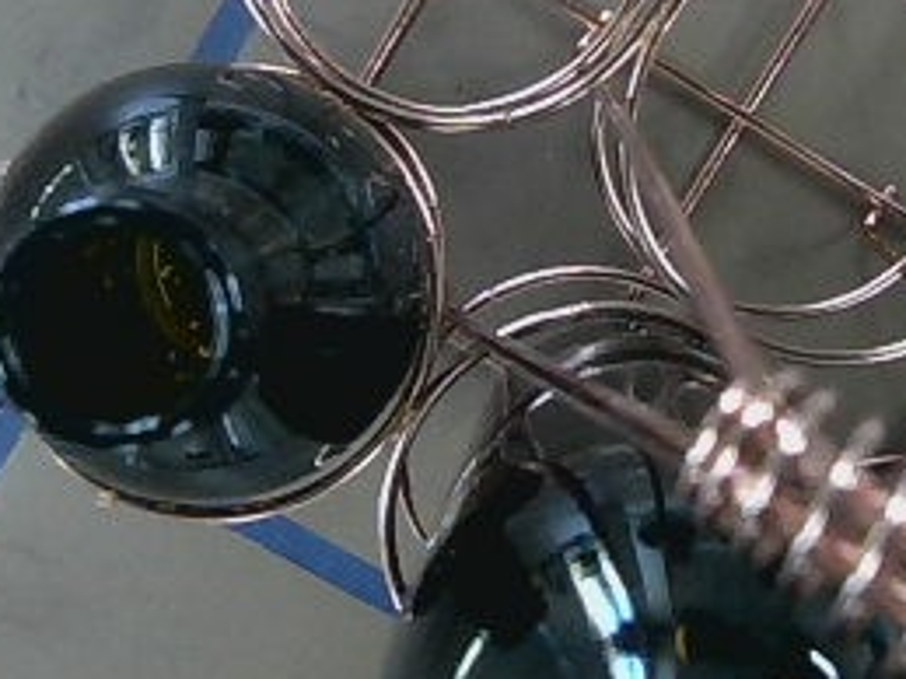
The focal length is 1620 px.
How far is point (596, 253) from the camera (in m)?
0.420
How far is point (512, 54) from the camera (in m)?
0.412
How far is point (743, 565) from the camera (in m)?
0.185
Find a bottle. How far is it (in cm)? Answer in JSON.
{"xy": [211, 246], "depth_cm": 17.2}
